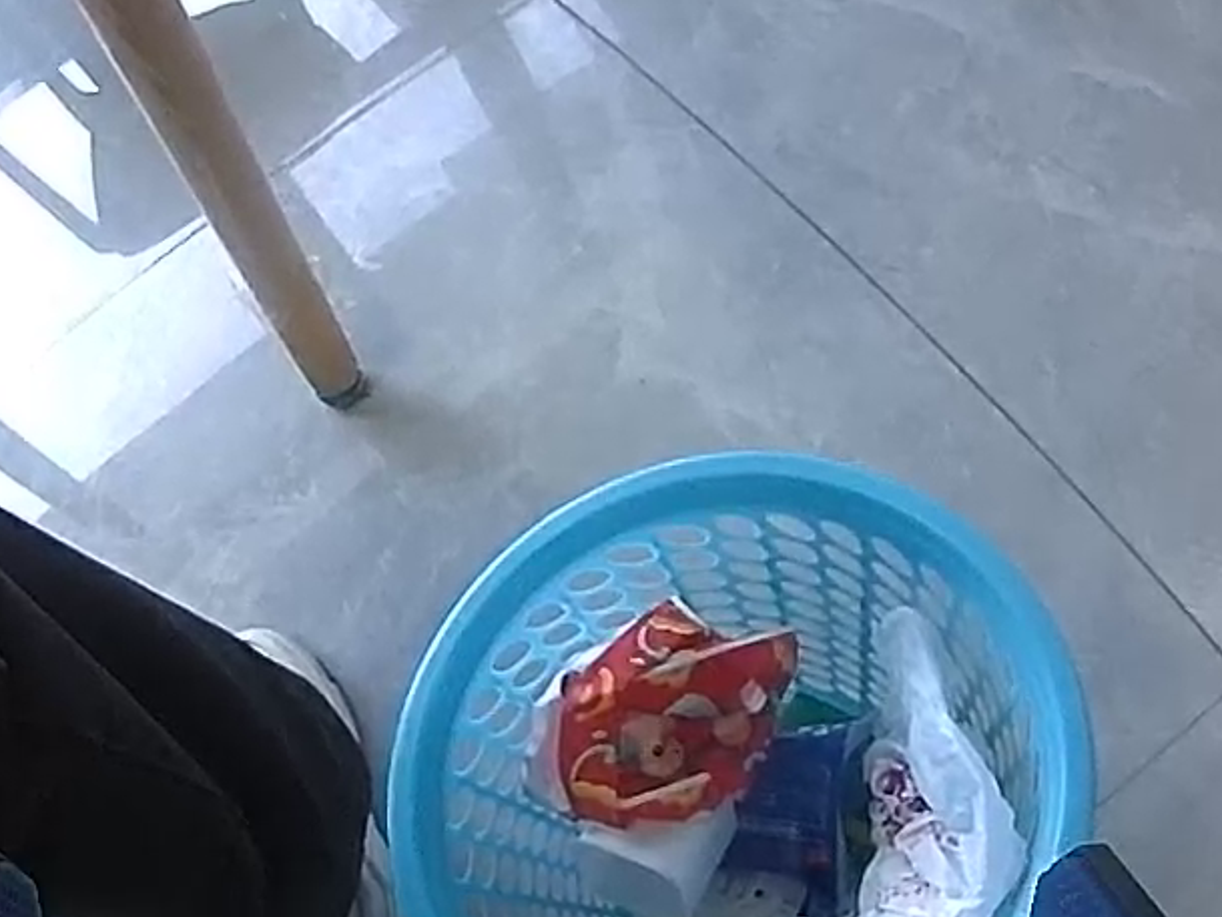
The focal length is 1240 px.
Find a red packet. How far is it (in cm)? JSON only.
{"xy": [671, 711], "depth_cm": 54.8}
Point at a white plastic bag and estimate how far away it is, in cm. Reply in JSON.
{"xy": [950, 847], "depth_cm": 46.4}
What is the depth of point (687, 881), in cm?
55.0
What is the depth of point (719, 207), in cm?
86.8
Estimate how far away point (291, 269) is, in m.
0.739
